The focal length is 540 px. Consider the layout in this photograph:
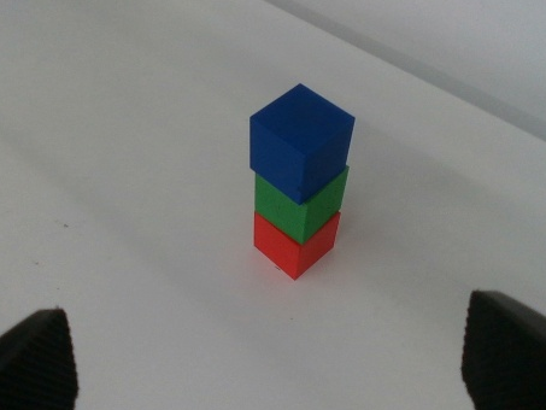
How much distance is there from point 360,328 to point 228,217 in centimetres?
14.8

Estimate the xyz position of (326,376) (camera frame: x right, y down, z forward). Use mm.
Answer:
(39, 125, 400)

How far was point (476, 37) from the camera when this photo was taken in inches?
24.65

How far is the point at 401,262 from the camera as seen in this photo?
466 mm

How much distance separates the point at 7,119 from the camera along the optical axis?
0.538m

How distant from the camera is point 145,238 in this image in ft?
1.523

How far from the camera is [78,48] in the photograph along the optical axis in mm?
608

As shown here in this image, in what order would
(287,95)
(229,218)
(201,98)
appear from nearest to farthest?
(287,95)
(229,218)
(201,98)

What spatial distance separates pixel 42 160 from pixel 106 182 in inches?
2.70

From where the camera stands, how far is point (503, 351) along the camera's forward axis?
10.3 centimetres

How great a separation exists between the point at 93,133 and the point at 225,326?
246 millimetres

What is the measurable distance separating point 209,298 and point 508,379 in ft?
1.138

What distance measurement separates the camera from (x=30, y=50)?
0.603 meters

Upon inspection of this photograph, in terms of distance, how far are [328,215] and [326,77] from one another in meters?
0.242

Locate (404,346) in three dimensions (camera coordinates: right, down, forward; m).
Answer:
(0.099, 0.107, 0.419)

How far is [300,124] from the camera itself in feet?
1.161

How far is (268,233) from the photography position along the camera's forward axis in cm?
43.3

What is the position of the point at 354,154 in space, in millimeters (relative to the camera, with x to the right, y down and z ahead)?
(80, -49, 540)

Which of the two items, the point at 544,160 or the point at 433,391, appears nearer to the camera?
the point at 433,391

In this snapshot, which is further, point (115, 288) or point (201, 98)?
point (201, 98)

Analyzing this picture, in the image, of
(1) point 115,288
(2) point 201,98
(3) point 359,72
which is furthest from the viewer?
(3) point 359,72

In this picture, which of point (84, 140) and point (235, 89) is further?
point (235, 89)

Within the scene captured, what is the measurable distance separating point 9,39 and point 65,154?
20.2 cm
